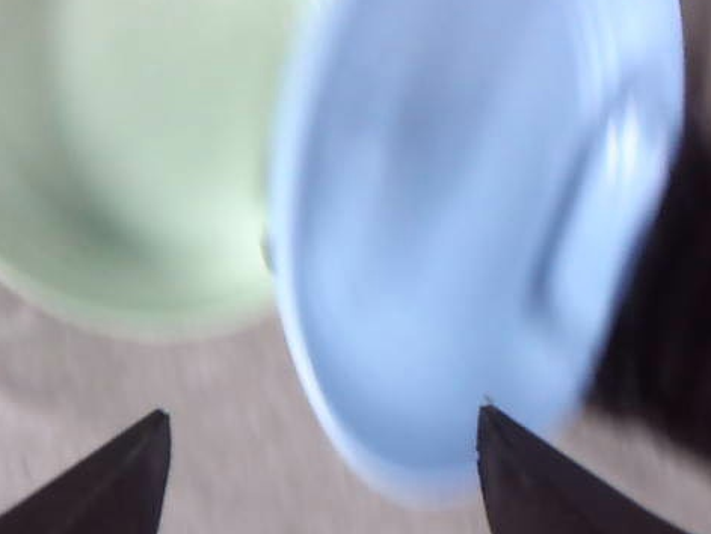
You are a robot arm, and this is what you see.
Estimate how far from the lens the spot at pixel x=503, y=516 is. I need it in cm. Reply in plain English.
Depth: 10.6 cm.
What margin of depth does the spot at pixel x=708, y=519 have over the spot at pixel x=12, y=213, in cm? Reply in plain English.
Around 4.0 cm, I think.
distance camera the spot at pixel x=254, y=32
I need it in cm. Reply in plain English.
Its depth is about 29.3 cm.
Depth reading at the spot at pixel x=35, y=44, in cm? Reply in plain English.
Close to 24.9 cm.
